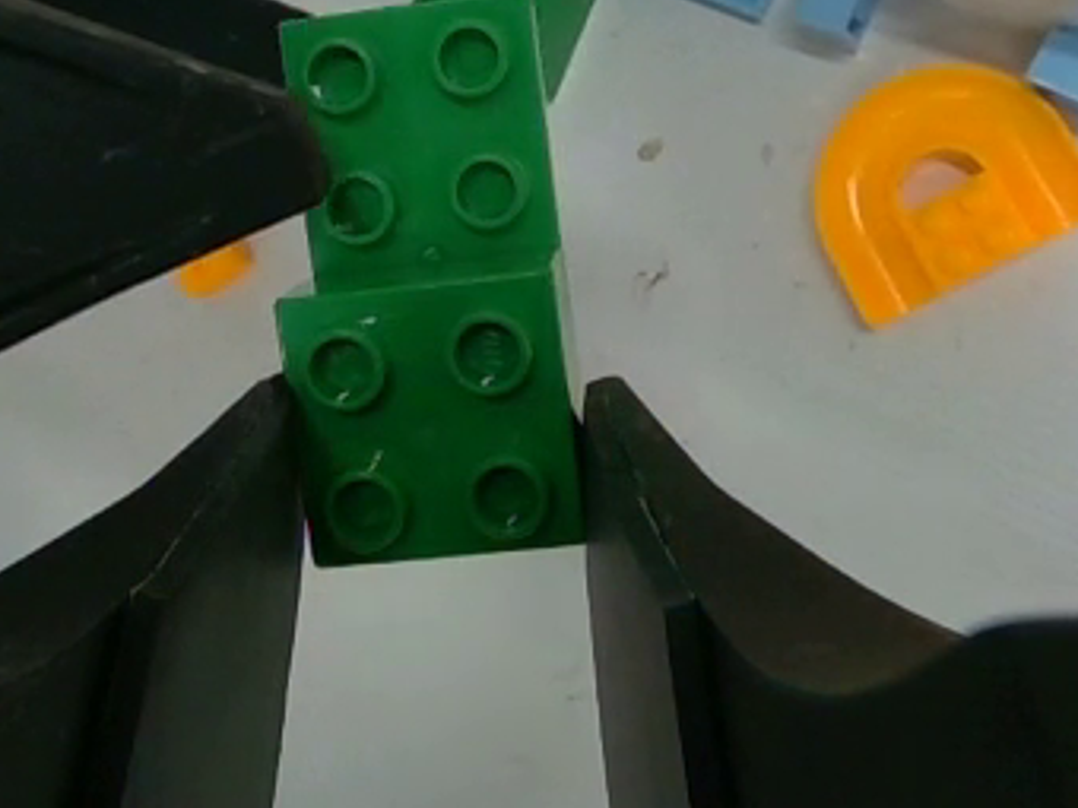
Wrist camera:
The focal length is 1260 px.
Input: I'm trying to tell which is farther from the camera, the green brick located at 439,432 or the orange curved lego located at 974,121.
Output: orange curved lego
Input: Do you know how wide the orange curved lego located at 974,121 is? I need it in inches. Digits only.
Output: 1.9
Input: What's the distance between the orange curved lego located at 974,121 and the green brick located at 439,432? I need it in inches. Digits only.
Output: 5.4
